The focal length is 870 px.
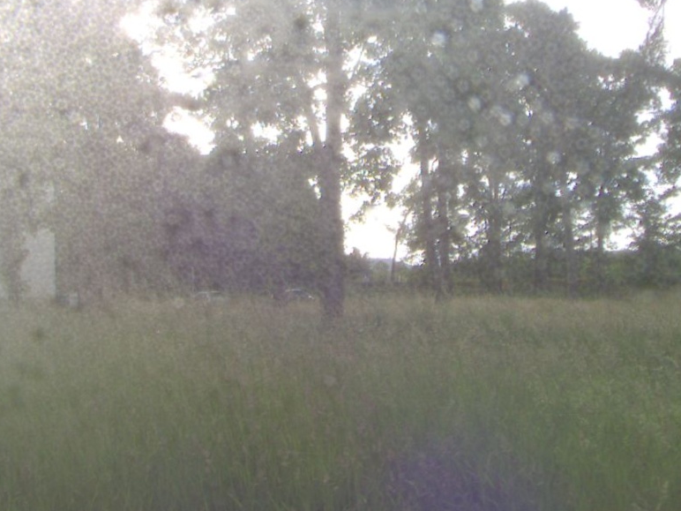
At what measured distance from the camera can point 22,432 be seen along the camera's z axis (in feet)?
15.6

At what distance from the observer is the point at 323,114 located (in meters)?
22.4

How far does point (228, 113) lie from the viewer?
2257 centimetres

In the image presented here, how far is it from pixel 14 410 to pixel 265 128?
774 inches

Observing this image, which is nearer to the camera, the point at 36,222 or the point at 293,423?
the point at 293,423

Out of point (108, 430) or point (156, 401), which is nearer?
point (156, 401)

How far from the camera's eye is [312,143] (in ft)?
68.0

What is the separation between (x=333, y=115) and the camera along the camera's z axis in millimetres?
20539

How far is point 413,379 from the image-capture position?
5073mm

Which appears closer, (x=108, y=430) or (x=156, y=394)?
(x=156, y=394)

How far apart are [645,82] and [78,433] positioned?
5719 millimetres

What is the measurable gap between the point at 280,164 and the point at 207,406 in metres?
15.6

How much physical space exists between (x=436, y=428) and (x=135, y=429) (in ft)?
5.76

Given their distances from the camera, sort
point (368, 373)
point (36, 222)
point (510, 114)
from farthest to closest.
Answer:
point (510, 114)
point (36, 222)
point (368, 373)

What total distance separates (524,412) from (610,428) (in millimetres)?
444

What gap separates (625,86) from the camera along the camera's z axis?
311 inches

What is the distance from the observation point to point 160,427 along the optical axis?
4.82 meters

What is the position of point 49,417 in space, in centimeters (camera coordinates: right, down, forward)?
(-163, 87, 474)

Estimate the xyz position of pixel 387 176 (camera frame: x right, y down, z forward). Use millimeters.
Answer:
(1135, -1865, 21441)

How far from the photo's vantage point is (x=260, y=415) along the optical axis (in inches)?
162

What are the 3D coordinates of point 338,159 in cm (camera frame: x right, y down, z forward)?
(-7, -216, 2049)

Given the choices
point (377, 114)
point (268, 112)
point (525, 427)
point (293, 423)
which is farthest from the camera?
point (377, 114)

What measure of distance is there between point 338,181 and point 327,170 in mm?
347
